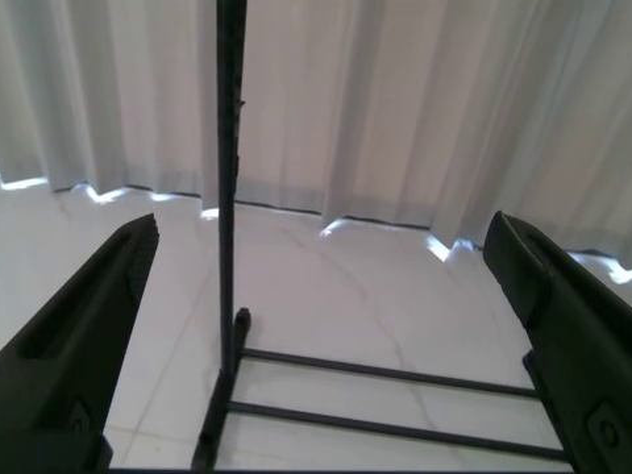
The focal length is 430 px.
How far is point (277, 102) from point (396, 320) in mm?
746

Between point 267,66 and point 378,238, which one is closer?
point 267,66

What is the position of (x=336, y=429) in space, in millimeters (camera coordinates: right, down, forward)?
(40, 382, 841)

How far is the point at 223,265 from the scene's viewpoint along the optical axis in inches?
24.72

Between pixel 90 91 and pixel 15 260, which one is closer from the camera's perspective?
pixel 15 260

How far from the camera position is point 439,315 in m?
1.177

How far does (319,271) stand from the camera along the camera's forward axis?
1267 millimetres

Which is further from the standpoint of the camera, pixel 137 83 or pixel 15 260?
pixel 137 83

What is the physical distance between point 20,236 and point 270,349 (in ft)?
2.731

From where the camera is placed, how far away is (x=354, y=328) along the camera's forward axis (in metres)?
1.089

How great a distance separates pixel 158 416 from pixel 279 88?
3.158 feet

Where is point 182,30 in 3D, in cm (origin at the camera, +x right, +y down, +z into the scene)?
(-38.2, -59.0, 119.0)

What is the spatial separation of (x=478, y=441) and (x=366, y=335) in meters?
0.334

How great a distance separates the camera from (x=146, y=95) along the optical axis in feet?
4.314

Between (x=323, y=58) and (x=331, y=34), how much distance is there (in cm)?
6.7

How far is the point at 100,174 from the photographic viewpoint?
1.413 metres

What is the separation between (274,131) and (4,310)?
2.957 ft

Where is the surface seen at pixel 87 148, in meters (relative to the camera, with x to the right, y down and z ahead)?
(-0.757, -0.295, 1.358)

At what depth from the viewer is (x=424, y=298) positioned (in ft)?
4.027

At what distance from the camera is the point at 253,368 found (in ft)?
3.069

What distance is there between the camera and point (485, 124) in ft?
4.182
